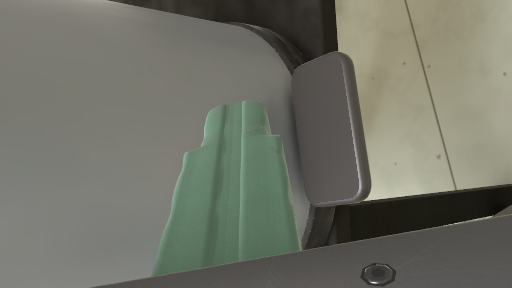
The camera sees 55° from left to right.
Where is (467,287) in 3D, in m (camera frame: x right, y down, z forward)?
(0.027, 0.018, 0.062)

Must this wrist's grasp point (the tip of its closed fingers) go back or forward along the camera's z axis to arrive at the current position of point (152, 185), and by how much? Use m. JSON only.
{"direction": "forward", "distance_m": 0.075}

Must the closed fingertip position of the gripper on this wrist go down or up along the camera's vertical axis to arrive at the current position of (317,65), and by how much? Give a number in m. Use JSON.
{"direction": "up", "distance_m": 0.046}

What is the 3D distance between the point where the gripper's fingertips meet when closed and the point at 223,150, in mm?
43

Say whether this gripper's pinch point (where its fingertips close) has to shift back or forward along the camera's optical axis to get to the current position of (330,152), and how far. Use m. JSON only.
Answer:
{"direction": "forward", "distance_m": 0.118}

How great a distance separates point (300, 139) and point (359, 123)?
0.05m

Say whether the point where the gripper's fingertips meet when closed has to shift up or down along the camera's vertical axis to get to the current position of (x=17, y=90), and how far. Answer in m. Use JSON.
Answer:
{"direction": "up", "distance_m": 0.020}

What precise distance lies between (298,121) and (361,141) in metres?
0.05

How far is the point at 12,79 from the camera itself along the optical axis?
8.87 inches

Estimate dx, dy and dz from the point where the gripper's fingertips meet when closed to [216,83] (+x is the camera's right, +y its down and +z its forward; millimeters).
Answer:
(-19, -33, 118)

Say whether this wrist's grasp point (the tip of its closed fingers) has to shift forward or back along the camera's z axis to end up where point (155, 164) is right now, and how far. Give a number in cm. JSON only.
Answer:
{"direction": "forward", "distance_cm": 7.6}

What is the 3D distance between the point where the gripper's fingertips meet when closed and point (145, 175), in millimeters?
92

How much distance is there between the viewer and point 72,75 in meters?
0.24

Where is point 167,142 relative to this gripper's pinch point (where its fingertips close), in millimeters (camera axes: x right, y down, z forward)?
(-43, 4, 82)

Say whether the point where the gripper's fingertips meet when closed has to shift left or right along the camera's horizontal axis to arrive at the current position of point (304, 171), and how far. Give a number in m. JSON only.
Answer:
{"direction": "right", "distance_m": 0.037}

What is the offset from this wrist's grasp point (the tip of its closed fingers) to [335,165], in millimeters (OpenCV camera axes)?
(54, 18, 115)

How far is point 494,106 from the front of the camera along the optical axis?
0.71m

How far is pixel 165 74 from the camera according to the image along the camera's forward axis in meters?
0.28

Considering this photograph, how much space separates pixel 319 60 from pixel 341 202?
9.0 centimetres

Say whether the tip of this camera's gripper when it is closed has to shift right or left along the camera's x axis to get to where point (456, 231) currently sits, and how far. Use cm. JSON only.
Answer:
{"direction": "right", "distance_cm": 3.5}
